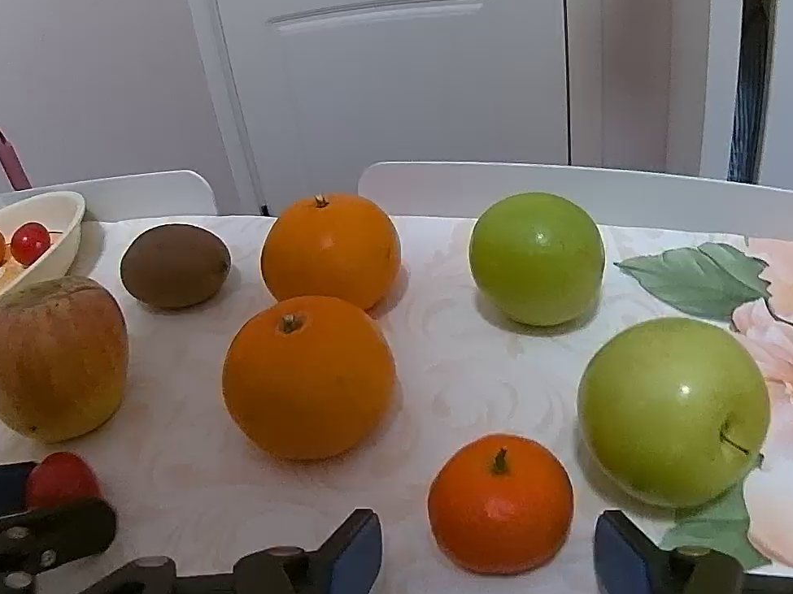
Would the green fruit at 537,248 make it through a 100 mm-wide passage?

yes

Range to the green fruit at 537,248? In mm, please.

213

